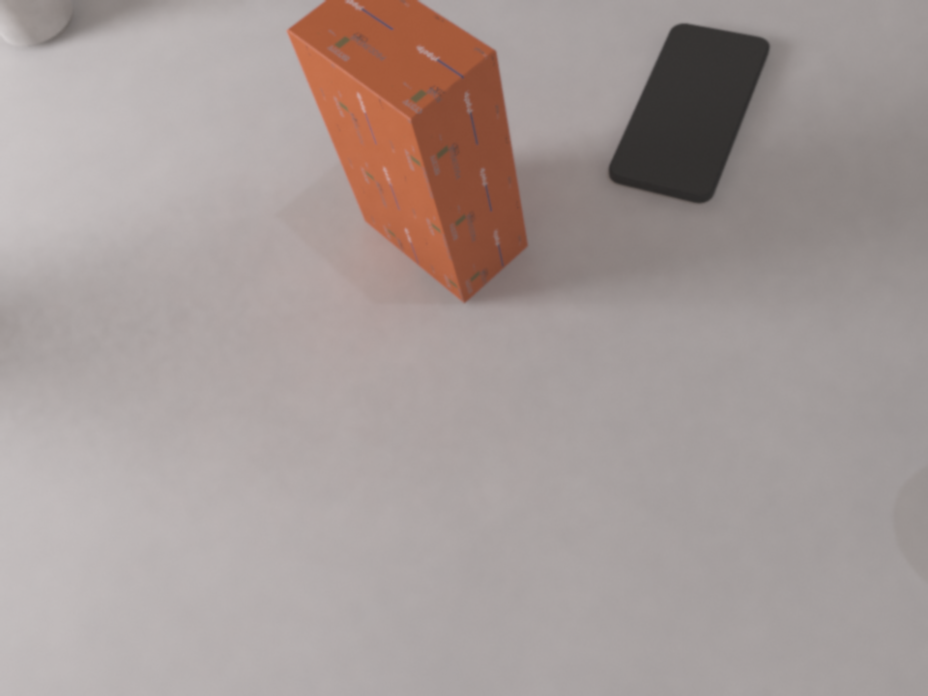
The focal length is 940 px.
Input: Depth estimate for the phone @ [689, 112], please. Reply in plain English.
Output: 67.6 centimetres or so.
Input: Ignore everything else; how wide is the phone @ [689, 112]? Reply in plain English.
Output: Close to 7.7 centimetres.
